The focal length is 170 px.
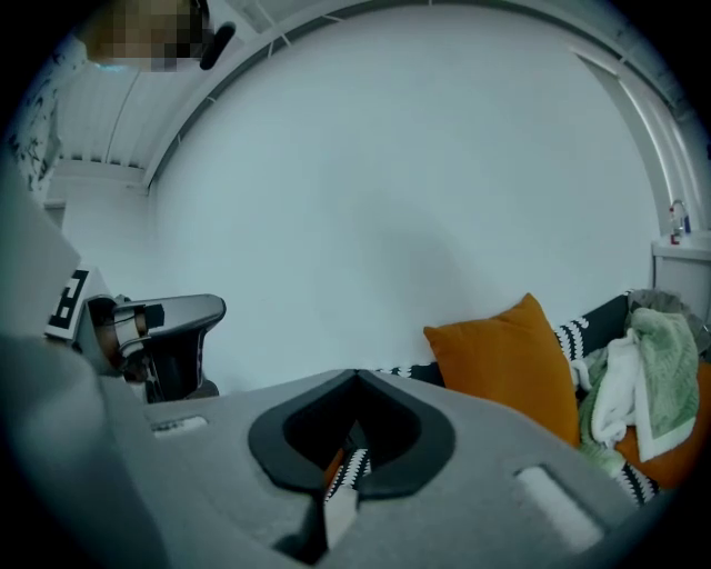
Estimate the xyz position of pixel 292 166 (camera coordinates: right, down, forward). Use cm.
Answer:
(-25.0, -46.9, 55.4)

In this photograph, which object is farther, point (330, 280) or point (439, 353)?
point (330, 280)

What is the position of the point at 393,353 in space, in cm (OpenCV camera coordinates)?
(13.0, 23.8, 55.0)

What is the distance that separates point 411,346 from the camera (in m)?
0.529

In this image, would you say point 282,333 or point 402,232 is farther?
point 282,333

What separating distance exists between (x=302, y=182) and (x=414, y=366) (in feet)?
2.522

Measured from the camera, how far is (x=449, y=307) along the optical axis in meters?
0.480

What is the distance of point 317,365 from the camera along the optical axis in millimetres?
643

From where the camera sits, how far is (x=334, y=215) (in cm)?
54.0

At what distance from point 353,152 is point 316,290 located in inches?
19.93

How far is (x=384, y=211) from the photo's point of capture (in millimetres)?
494

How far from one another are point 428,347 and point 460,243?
0.344m

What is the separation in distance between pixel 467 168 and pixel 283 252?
701mm

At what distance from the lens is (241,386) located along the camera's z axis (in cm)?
82.2

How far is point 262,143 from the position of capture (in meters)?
0.576

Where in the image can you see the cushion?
(506, 357)

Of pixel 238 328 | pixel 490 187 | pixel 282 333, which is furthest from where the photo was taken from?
pixel 238 328

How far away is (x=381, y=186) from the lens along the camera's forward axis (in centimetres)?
48.3
